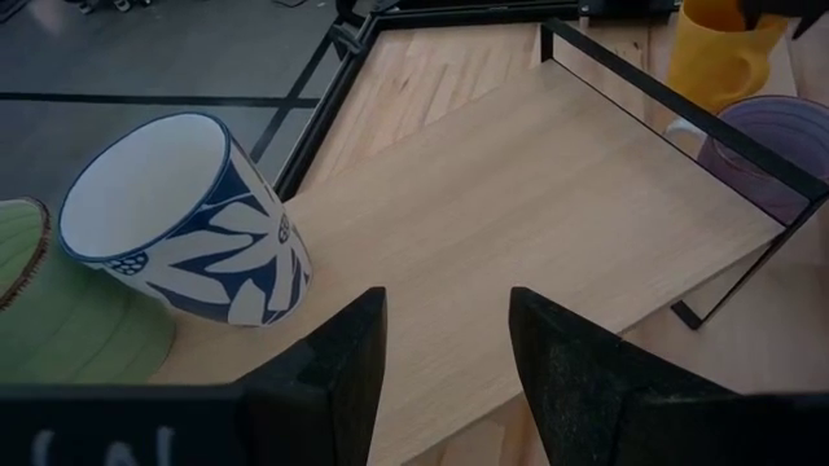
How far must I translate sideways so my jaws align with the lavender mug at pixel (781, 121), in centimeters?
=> That's 27.0 centimeters right.
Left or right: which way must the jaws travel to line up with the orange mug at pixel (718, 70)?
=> That's right.
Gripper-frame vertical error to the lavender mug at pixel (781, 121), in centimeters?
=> In the tool frame, the vertical correction needed to align with the lavender mug at pixel (781, 121) is 3.0 centimeters up.
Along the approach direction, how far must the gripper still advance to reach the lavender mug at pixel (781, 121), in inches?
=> The lavender mug at pixel (781, 121) is 9.3 inches ahead.
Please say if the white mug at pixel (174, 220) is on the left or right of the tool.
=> Left, no doubt.
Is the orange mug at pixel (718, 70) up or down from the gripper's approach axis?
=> In the tool frame, the vertical direction toward the orange mug at pixel (718, 70) is up.
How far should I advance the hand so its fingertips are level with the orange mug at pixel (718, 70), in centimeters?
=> I'd say 33.1 centimeters.
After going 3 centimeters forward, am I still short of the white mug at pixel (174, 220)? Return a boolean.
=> True
